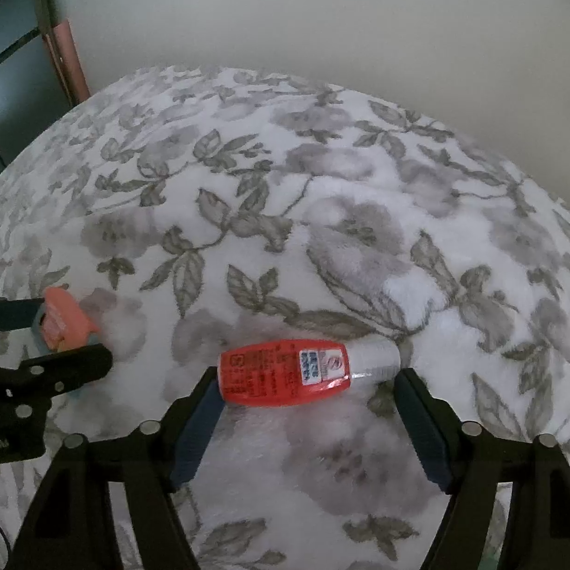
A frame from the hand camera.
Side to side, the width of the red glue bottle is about 2.4 centimeters.
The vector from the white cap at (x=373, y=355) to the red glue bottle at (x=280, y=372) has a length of 4.1 centimeters.
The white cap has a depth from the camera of 11.8 centimeters.
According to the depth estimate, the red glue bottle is 10.2 centimeters from the camera.
